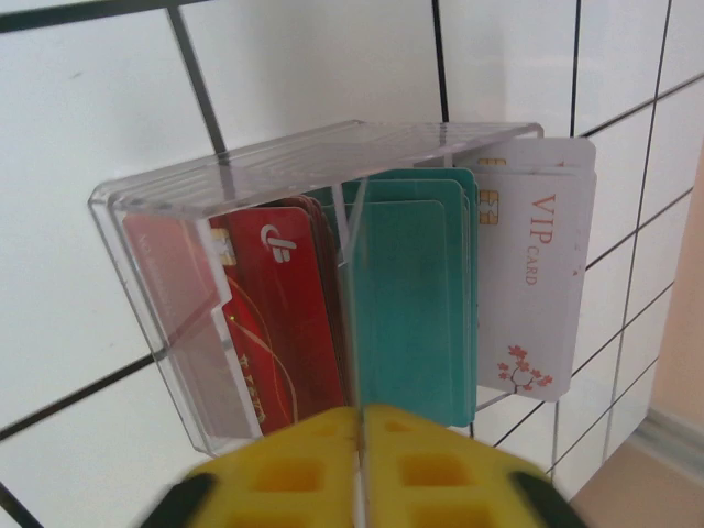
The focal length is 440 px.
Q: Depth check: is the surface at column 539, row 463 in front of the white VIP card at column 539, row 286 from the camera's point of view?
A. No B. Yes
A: A
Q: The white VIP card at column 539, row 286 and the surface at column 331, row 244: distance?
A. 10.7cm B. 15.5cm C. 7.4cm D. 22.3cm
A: C
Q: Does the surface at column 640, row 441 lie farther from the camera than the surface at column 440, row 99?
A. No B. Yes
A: B
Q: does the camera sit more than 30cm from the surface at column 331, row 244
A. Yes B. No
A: B
